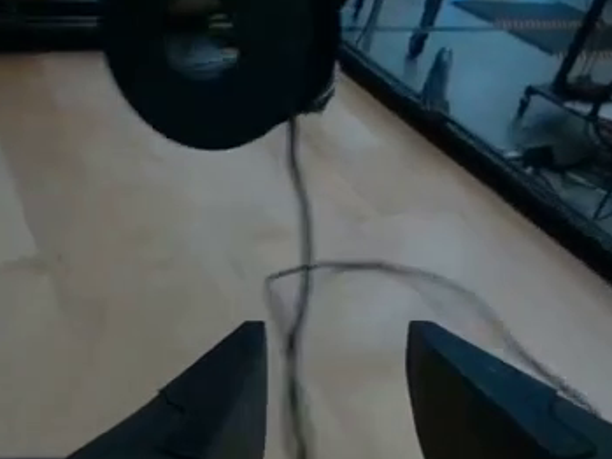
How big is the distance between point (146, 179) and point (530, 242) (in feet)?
0.806

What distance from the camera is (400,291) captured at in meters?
0.307

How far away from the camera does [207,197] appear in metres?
0.335

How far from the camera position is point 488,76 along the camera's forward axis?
9.403ft

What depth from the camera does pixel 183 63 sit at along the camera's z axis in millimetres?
177

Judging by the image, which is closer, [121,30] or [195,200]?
[121,30]

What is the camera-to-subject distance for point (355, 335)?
0.274 m

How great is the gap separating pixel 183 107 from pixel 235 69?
0.021m

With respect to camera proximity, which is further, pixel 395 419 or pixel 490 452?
pixel 395 419

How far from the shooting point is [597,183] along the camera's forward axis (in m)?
2.173

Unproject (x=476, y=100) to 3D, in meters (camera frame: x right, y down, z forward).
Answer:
(0.755, -0.573, 2.586)

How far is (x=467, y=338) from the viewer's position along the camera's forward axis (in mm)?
290

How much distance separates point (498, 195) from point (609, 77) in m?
2.634

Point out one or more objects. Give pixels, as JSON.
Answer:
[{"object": "thin cord", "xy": [304, 226]}]

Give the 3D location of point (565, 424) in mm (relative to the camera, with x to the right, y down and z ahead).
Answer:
(30, 23, 66)

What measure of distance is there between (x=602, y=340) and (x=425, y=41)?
2.940 metres

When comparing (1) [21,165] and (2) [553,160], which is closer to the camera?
(1) [21,165]

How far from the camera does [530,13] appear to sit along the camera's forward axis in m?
3.862
